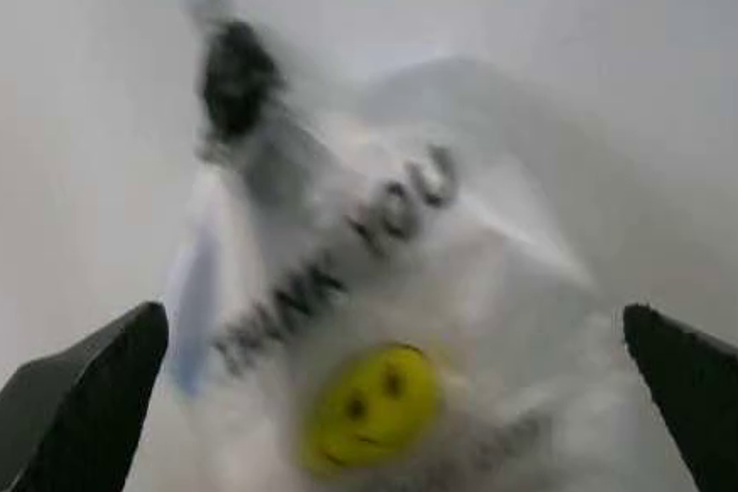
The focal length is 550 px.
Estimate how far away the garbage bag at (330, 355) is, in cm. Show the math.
Physical size: about 32.9 cm
Edge pixels: (193, 425), (566, 237)
Apparent size = sqrt((566 - 193)^2 + (425 - 237)^2) = 418 px
Distance from the camera = focal length * physical size / apparent size = 550 * 32.9 / 418 = 43.3 cm
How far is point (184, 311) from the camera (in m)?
0.469
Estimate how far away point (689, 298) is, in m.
0.393
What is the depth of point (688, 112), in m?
0.361
